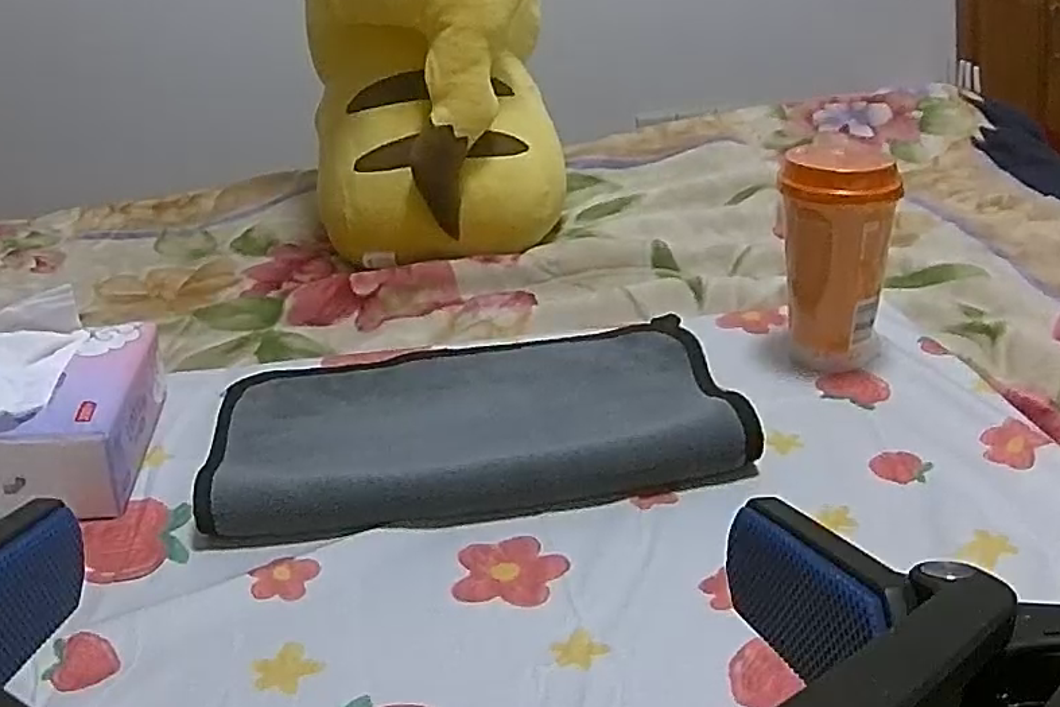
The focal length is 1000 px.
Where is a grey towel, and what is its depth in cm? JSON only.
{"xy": [472, 430], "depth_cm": 56.2}
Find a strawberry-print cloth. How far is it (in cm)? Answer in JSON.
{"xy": [404, 638], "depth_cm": 42.1}
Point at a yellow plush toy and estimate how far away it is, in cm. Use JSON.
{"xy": [431, 59], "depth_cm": 84.7}
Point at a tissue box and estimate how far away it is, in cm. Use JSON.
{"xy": [61, 423], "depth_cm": 52.0}
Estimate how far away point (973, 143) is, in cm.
105.8
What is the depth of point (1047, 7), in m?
1.580
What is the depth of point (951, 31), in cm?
193.1
